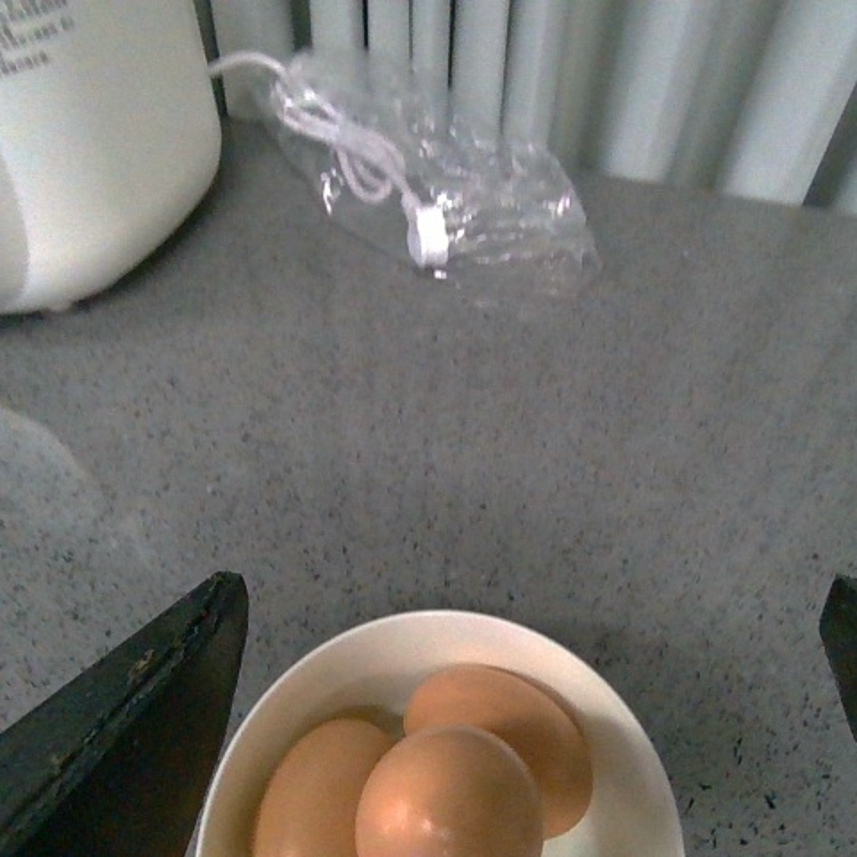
Prompt: Given the gripper's current pointing direction, how far ahead of the fingertips is the white bowl near (377, 661)? Answer in a sentence.
Response: Measured along the approach axis, the fingertips are short of the white bowl near (377, 661) by 7.1 centimetres.

Prompt: What forward distance along the gripper's pointing direction separates the fingertips from the white kitchen appliance near (56, 125)? Answer in a sentence.
Response: In the pointing direction, the distance still to close between the jaws and the white kitchen appliance near (56, 125) is 23.6 centimetres.

Prompt: how far left-right is the white kitchen appliance near (56, 125) relative to the hand
Answer in a sentence.
Response: I need to move sideways to line up with the white kitchen appliance near (56, 125), and the move is 17.5 centimetres to the left.

Prompt: The white bowl near (377, 661): left or right of the hand? Answer in a sentence.
Response: In the photo, the white bowl near (377, 661) is found to the left of the gripper.

Prompt: by how far is the white kitchen appliance near (56, 125) above or below the gripper axis in the wrist cam image
Answer in a sentence.
Response: In end-effector coordinates, the vertical delta from the gripper's pointing axis to the white kitchen appliance near (56, 125) is 3.6 centimetres up.

